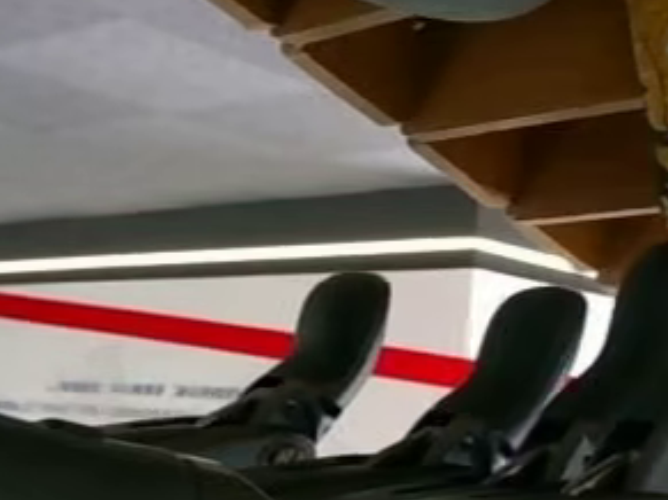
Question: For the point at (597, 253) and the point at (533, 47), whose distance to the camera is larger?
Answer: The point at (597, 253)

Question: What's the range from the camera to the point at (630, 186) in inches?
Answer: 4.9 inches

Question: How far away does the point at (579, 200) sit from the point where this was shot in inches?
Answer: 5.1 inches

